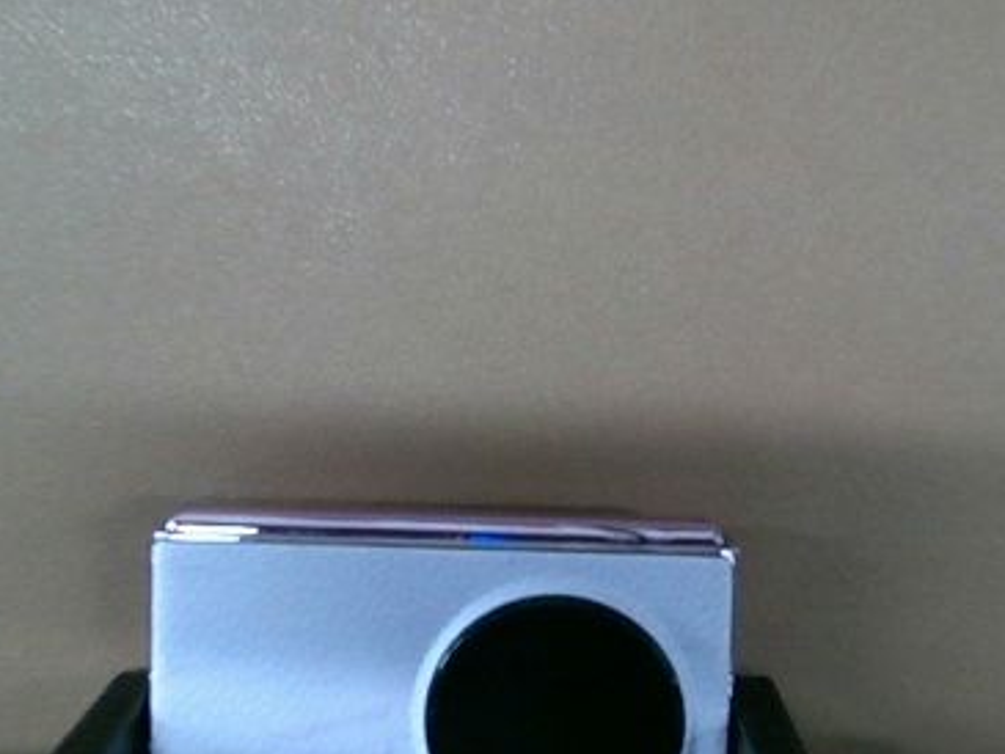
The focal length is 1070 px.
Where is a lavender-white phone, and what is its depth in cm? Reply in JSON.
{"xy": [444, 694], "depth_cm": 12.6}
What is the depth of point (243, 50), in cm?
15.0
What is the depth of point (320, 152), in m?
0.151
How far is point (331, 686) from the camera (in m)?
0.128
